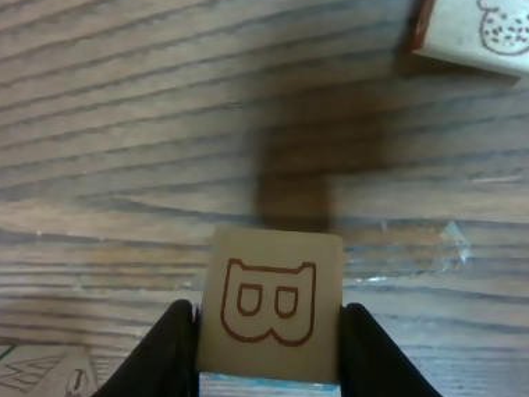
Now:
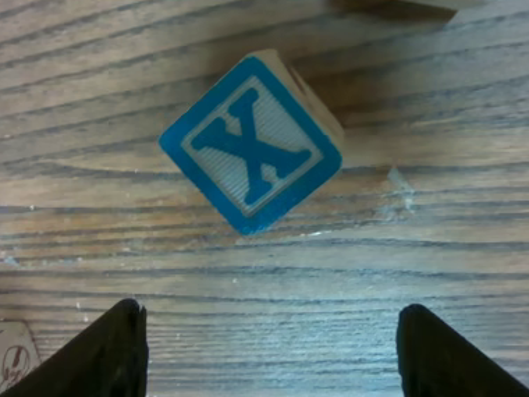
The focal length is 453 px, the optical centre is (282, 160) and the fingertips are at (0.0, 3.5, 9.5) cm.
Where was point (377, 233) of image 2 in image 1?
[433, 282]
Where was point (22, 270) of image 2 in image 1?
[88, 297]
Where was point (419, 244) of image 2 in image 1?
[473, 295]
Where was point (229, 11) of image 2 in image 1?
[300, 69]
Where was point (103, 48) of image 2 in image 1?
[181, 96]
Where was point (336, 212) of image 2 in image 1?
[393, 260]
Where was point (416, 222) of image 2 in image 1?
[472, 274]
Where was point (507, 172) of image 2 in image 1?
out of view
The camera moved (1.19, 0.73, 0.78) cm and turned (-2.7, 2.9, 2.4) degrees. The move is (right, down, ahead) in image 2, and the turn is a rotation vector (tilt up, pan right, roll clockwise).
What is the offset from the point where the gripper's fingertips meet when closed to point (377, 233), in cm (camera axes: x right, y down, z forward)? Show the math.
Same point in image 1: (433, 282)
Lens distortion: small
Corrected for the turn = (433, 282) rotated by (2.7, -2.9, -2.4) degrees = (411, 252)
Shift in x = 411 − 377 = 34 px
Pixels from centre = 411 − 282 = 129 px
Depth = (focal length × move right − pixels from centre × move ahead) / shift = (453 × 1.19 − 129 × 0.78) / 34 = (539.07 − 100.62) / 34 = 438.45 / 34 = 12.9 cm
Right of the camera = (x − centre x) × depth / focal length = (377 − 282) × 12.9 / 453 = 2.7 cm
Down from the camera = (y − centre y) × depth / focal length = (233 − 160) × 12.9 / 453 = 2.1 cm
From the fingertips = (right, down, depth) − fingertips = (2.7, 2.1, 12.9) − (0.0, 3.5, 9.5) = (2.7, -1.4, 3.4) cm
Between the fingers? no
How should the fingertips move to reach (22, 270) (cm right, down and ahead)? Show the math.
Same point in image 1: (88, 297)
Lens distortion: small
Corrected for the turn = (88, 297) rotated by (2.7, -2.9, -2.4) degrees = (69, 285)
Shift in x = 69 − 22 = 47 px
Pixels from centre = 69 − 282 = -213 px
Depth = (focal length × move right − pixels from centre × move ahead) / shift = (453 × 1.19 − (-213) × 0.78) / 47 = (539.07 − (-166.14)) / 47 = 705.21 / 47 = 15.0 cm
Right of the camera = (x − centre x) × depth / focal length = (22 − 282) × 15.0 / 453 = -8.6 cm
Down from the camera = (y − centre y) × depth / focal length = (270 − 160) × 15.0 / 453 = 3.6 cm
From the fingertips = (right, down, depth) − fingertips = (-8.6, 3.6, 15.0) − (0.0, 3.5, 9.5) = (-8.6, 0.1, 5.5) cm
Between the fingers? no
